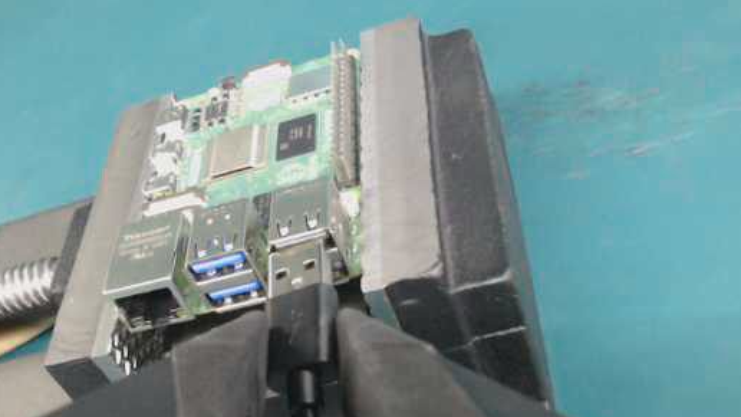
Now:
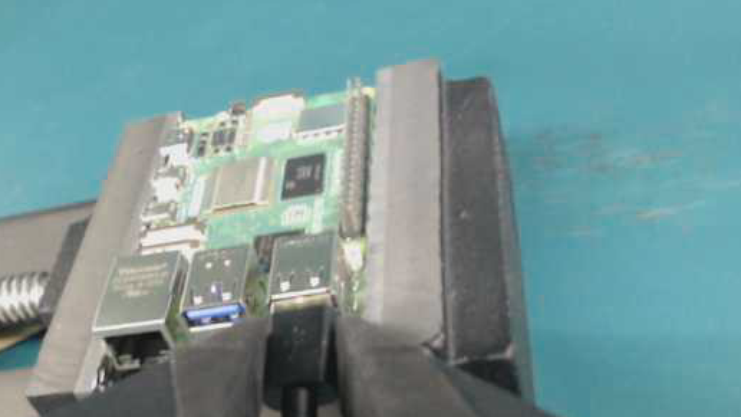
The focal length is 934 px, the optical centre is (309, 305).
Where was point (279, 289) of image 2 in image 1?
[279, 234]
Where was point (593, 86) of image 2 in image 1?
[575, 38]
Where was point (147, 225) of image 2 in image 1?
[148, 198]
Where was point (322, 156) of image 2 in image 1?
[312, 116]
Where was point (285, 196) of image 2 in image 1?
[279, 157]
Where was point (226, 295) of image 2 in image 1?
[228, 246]
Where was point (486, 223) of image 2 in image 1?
[476, 161]
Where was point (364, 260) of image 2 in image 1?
[360, 206]
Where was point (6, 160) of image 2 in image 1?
[9, 170]
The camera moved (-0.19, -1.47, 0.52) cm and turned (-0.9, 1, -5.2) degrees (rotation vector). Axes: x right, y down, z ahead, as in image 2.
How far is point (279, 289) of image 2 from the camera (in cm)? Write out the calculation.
In image 1: (279, 234)
Lens distortion: small
Corrected for the turn = (279, 234) rotated by (0.9, -1, 5.2) degrees = (270, 216)
Disparity in y = 216 - 289 = -73 px
Pixels from centre = 216 - 305 = -89 px
Depth = (focal length · move down - pixels from centre · move ahead) / disparity = (934 · (-1.47) - (-89) · 0.52) / (-73) = (-1372.98 - (-46.28)) / (-73) = -1326.7 / (-73) = 18.2 cm
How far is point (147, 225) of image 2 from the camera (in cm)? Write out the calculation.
In image 1: (148, 198)
Lens distortion: small
Corrected for the turn = (148, 198) rotated by (0.9, -1, 5.2) degrees = (142, 168)
Disparity in y = 168 - 225 = -57 px
Pixels from centre = 168 - 305 = -137 px
Depth = (focal length · move down - pixels from centre · move ahead) / disparity = (934 · (-1.47) - (-137) · 0.52) / (-57) = (-1372.98 - (-71.24)) / (-57) = -1301.74 / (-57) = 22.8 cm
